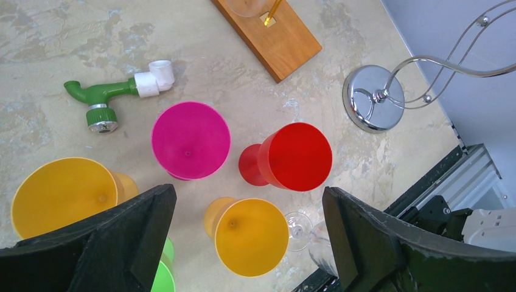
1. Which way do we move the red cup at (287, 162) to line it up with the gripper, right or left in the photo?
Left.
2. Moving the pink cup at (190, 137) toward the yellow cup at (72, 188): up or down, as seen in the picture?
Down.
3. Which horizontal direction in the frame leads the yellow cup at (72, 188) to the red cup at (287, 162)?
Right.
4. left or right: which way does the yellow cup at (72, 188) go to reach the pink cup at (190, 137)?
Right.
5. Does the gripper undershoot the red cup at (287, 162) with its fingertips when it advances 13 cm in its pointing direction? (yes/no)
Yes.
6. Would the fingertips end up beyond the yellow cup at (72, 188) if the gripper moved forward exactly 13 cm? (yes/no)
Yes.
